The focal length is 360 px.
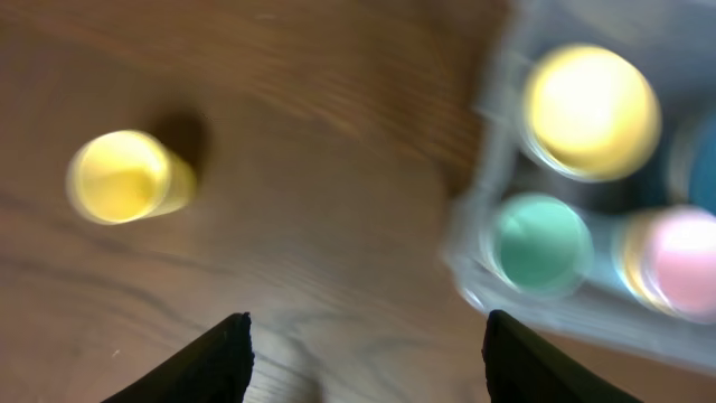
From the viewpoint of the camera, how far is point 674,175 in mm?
324

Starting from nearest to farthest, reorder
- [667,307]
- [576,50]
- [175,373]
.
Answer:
1. [175,373]
2. [667,307]
3. [576,50]

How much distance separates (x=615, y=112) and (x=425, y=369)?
1.082 feet

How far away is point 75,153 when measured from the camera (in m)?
0.386

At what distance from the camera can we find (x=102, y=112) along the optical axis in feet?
1.279

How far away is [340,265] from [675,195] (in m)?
0.320

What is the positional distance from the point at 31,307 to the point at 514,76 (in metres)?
0.575

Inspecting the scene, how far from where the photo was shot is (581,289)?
39.5 cm

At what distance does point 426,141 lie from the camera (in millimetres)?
400

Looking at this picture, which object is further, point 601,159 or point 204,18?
point 204,18

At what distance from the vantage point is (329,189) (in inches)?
15.50

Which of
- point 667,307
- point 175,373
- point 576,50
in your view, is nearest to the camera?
point 175,373

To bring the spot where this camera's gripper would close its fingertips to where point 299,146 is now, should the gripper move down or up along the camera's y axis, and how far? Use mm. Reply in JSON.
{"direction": "up", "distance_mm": 95}

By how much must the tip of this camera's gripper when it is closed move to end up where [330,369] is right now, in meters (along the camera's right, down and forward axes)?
(-0.031, 0.143, 0.287)

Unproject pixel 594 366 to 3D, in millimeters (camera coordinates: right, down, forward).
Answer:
(255, 179, 392)

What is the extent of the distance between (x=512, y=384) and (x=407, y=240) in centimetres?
30.6

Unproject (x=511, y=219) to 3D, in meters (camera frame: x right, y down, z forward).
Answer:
(0.121, 0.014, 0.291)

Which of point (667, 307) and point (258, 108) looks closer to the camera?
point (667, 307)

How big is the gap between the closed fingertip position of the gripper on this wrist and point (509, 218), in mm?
231

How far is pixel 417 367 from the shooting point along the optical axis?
386 mm

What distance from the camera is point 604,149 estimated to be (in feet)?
1.210

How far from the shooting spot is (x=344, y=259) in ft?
1.279

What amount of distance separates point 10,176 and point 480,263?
1.677 ft

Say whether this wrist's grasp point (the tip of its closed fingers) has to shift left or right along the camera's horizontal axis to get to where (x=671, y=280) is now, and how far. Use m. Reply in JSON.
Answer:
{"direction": "right", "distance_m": 0.242}

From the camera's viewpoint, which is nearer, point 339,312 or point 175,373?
point 175,373

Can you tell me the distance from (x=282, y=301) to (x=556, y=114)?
34.5 centimetres

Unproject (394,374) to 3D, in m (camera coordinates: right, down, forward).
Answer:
(0.035, 0.183, 0.384)
